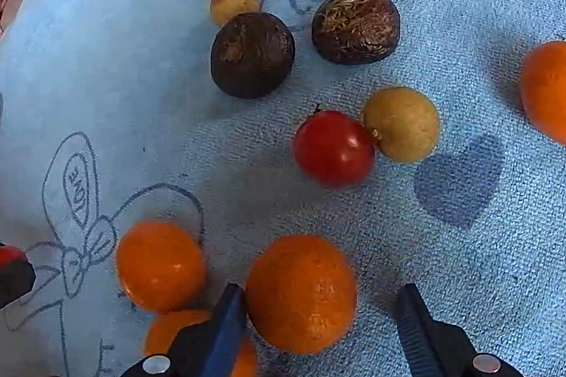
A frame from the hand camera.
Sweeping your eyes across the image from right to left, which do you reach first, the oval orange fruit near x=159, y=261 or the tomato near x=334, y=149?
the tomato
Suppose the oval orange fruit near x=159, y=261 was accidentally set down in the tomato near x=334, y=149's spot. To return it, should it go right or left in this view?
left
